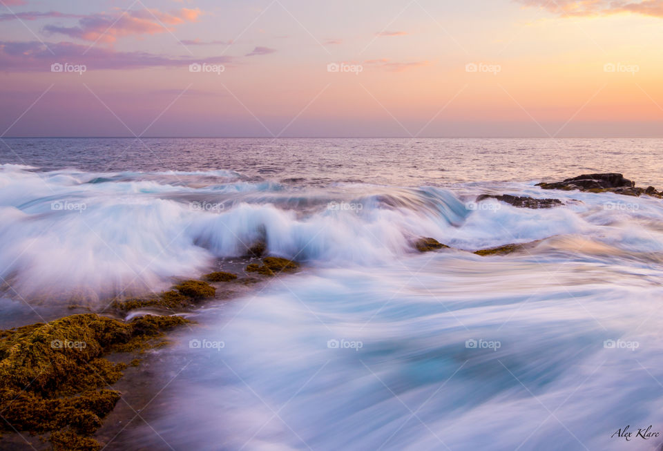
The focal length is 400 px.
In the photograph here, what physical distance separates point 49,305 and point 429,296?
643 cm

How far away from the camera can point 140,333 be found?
5488 mm

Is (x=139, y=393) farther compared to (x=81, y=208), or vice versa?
(x=81, y=208)

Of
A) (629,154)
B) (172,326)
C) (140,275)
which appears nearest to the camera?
(172,326)

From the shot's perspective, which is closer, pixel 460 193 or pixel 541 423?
pixel 541 423

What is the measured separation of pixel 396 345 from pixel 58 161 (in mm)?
40427

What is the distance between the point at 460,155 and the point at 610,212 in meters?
42.9

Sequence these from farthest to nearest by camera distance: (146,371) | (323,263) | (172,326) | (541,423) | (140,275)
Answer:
(323,263) → (140,275) → (172,326) → (146,371) → (541,423)

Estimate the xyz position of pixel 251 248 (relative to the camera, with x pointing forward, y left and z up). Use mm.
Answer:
(9781, 1971, -580)

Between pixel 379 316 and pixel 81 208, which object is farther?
pixel 81 208

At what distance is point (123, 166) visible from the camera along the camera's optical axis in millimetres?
31500

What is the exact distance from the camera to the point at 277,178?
2441 cm

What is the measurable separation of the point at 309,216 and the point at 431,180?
53.7ft

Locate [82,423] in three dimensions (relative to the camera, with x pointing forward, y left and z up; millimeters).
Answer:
(3693, 2323, -1849)

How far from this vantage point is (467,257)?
393 inches

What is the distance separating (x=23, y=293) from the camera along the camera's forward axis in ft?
21.9

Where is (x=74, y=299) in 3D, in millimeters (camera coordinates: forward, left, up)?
(6531, 4233, -1219)

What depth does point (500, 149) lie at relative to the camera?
7700cm

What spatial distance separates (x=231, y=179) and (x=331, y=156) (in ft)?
89.0

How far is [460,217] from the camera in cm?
1462

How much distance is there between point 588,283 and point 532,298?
141 centimetres

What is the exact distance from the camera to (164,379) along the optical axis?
4574mm

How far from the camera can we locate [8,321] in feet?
18.8
